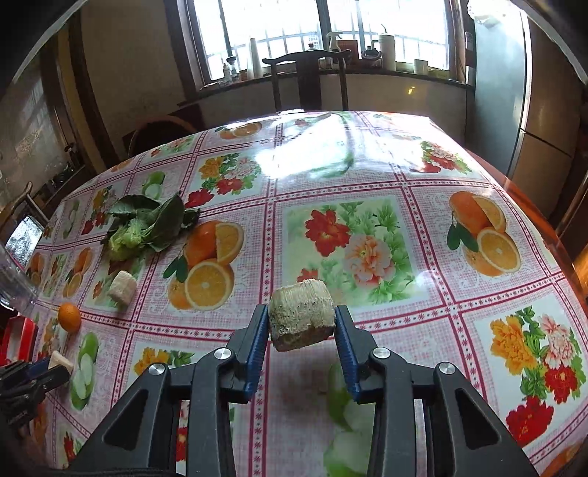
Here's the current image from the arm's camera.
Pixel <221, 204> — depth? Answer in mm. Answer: About 217 millimetres
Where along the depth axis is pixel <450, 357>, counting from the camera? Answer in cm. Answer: About 9.7 centimetres
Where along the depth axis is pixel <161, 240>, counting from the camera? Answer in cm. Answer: About 20.1 centimetres
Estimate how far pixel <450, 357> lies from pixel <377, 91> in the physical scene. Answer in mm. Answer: About 1387 millimetres
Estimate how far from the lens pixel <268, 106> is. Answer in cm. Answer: About 113.4 centimetres
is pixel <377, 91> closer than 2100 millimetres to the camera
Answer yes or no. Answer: Yes
